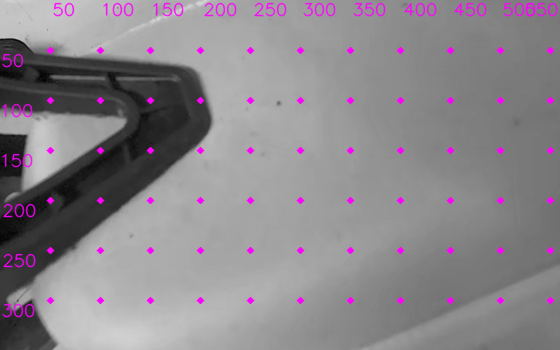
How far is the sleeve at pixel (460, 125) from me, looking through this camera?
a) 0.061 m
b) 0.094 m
b)
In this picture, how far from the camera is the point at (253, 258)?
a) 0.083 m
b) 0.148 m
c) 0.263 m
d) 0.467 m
a)
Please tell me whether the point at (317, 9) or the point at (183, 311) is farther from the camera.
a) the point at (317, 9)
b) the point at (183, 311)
a)
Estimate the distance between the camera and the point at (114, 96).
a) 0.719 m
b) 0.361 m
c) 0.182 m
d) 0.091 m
d)
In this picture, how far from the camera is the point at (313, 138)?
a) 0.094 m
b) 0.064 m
a)
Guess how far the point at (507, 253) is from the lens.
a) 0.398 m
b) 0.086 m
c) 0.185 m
b)
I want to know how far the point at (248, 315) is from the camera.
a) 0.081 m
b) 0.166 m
a)
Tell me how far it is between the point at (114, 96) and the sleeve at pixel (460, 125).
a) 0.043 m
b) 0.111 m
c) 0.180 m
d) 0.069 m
d)
